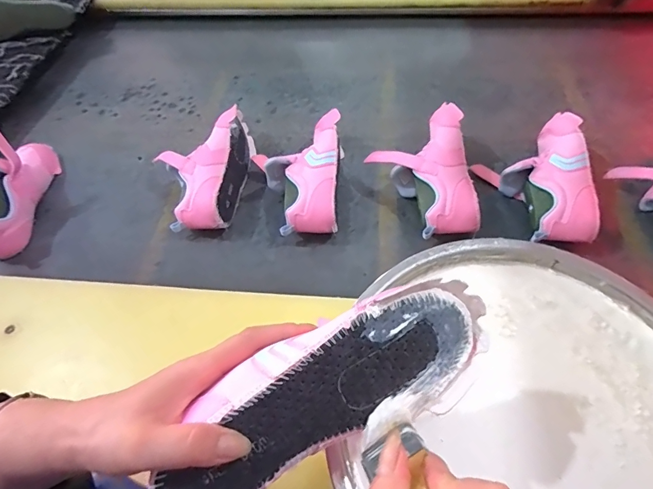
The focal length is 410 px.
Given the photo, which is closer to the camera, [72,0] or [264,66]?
[264,66]

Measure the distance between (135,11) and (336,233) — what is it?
863 millimetres

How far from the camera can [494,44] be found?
0.878 metres

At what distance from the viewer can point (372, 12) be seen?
99.2 centimetres

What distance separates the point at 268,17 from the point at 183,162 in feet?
1.912

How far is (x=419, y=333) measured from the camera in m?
0.258

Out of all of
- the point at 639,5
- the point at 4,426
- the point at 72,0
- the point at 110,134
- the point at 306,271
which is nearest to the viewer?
the point at 4,426

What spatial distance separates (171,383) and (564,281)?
1.267ft

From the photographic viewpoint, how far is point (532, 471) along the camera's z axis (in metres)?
0.335

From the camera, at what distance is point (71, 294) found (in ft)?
1.782

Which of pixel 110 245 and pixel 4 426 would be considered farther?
pixel 110 245

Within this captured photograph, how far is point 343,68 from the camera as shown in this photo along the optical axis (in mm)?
882

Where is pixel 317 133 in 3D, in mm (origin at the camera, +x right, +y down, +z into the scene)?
(-15, -183, 677)

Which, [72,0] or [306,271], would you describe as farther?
[72,0]

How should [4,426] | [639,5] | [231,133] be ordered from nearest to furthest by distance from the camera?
1. [4,426]
2. [231,133]
3. [639,5]

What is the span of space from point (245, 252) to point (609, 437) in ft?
1.583

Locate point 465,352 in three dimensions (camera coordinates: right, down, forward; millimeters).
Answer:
(93, 73, 276)

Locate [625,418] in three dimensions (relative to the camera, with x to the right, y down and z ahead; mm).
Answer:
(255, 149, 349)

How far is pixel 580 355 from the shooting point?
38.4cm

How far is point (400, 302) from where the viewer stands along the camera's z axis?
10.01 inches

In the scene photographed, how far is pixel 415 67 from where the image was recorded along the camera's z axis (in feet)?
2.786

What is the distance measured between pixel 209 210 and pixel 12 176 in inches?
12.59

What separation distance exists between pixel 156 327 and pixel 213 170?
0.248 meters
